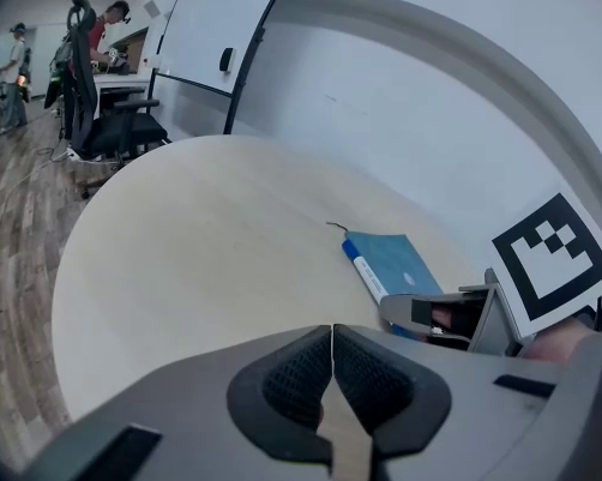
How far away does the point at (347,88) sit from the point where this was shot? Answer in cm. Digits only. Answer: 70.7
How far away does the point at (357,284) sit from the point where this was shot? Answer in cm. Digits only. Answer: 23.0
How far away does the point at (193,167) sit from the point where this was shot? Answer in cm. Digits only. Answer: 31.1
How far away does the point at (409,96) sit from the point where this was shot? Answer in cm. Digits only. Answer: 58.0
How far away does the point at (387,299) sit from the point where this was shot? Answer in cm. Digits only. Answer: 16.4
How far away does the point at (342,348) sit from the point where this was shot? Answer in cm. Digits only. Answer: 9.2
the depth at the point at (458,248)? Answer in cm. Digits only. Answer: 53.6
